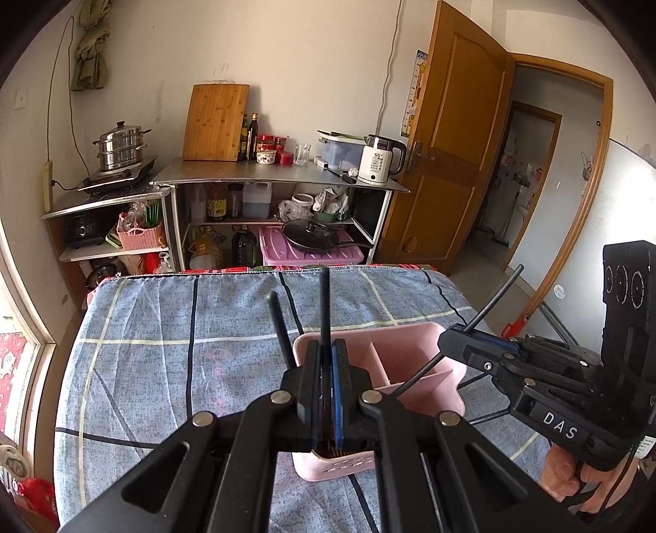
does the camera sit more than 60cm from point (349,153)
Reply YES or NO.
YES
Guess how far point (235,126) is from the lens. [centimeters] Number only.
105.2
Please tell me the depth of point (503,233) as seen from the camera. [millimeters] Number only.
3164
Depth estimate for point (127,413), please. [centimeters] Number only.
20.0
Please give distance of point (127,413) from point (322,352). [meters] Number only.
0.277
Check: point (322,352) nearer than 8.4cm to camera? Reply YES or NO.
NO
